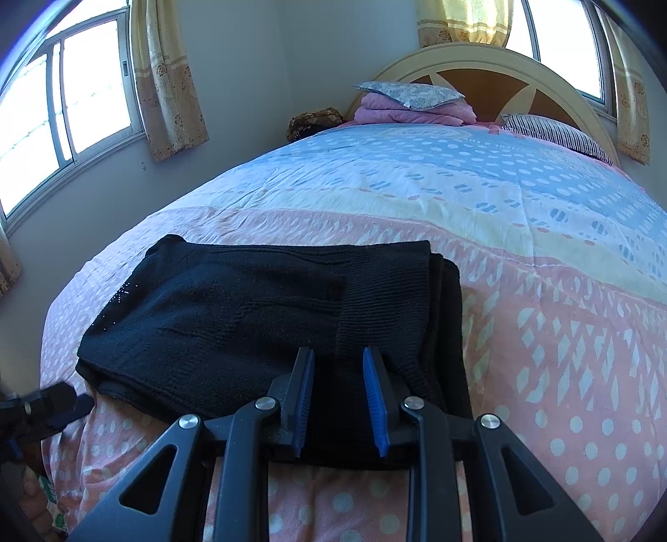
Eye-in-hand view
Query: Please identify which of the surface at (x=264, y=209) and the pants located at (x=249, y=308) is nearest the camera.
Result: pants located at (x=249, y=308)
